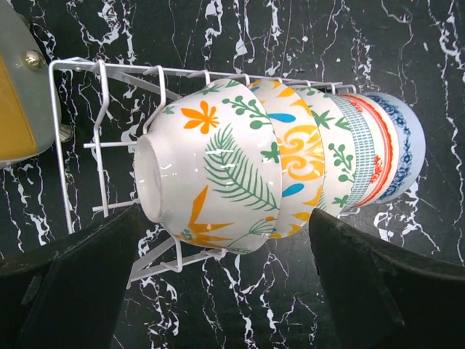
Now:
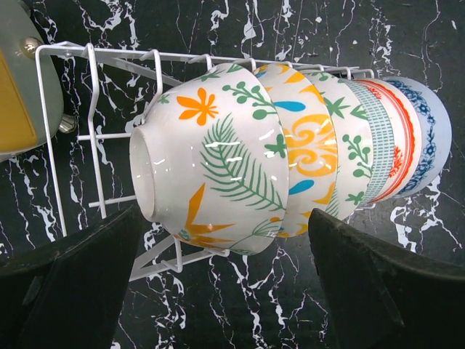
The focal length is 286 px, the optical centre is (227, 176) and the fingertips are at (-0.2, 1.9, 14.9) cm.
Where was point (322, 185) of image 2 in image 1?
[311, 188]
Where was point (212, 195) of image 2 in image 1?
[214, 196]
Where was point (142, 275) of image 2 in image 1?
[141, 276]
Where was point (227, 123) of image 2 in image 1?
[228, 133]
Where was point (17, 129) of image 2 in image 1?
[17, 137]
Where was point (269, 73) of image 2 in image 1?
[262, 87]
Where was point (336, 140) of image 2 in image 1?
[323, 148]
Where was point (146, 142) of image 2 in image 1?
[153, 148]
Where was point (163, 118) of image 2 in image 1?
[169, 128]
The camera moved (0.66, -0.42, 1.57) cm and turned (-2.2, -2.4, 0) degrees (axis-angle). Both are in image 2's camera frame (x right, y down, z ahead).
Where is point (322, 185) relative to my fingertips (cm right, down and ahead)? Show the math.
In image 1: (311, 188)
Lens distortion: small
With the camera's turn undone = (311, 188) rotated by (2.2, 2.4, 0) degrees = (324, 177)
Disparity in y = 177 − 185 = -8 px, too small to triangulate
Estimated depth ≈ 15.7 cm
Right of the camera = (x − centre x) × depth ÷ focal length = (322 − 227) × 15.7 ÷ 286 = 5.2 cm
Down from the camera = (y − centre y) × depth ÷ focal length = (185 − 176) × 15.7 ÷ 286 = 0.5 cm
Offset = (right, down, depth) − fingertips = (5.2, 0.5, 15.7) − (-0.2, 1.9, 14.9) = (5.4, -1.4, 0.8) cm
Between the fingers? no
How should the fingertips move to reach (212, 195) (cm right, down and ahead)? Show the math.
In image 1: (214, 196)
Lens distortion: small
With the camera's turn undone = (214, 196) rotated by (2.2, 2.4, 0) degrees = (226, 185)
Disparity in x = 226 − 212 = 14 px
Pixels from centre = 226 − 227 = -1 px
Depth = (focal length × move right − pixels from centre × move ahead) ÷ disparity = (286 × 0.66 − (-1) × 1.57) ÷ 14 = (188.76 − (-1.57)) ÷ 14 = 190.33 ÷ 14 = 13.6 cm
Right of the camera = (x − centre x) × depth ÷ focal length = (212 − 227) × 13.6 ÷ 286 = -0.7 cm
Down from the camera = (y − centre y) × depth ÷ focal length = (195 − 176) × 13.6 ÷ 286 = 0.9 cm
Offset = (right, down, depth) − fingertips = (-0.7, 0.9, 13.6) − (-0.2, 1.9, 14.9) = (-0.5, -1.0, -1.3) cm
Between the fingers? maybe
